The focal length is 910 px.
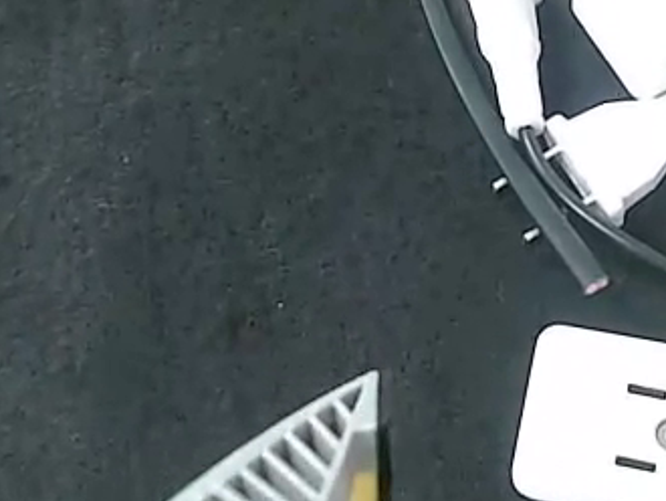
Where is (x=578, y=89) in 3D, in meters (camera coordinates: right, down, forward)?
(0.049, -0.032, 0.177)

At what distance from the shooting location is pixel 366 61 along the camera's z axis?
193 millimetres

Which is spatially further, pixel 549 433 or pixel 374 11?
pixel 374 11

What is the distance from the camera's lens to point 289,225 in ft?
0.61

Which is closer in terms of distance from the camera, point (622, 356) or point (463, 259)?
point (622, 356)

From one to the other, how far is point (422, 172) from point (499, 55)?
28mm

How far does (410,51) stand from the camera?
0.19 m

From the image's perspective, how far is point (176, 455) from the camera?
6.99 inches

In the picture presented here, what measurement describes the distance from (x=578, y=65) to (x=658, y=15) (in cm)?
2.2

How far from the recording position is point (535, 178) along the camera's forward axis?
0.533ft

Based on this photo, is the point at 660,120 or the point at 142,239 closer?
the point at 660,120

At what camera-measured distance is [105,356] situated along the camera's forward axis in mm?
188

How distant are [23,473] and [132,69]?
87 mm

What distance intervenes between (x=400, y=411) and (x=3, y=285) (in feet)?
0.29

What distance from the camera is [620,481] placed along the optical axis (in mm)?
139

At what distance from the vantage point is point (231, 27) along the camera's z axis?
205mm

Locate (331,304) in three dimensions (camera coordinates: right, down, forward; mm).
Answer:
(0, 10, 179)
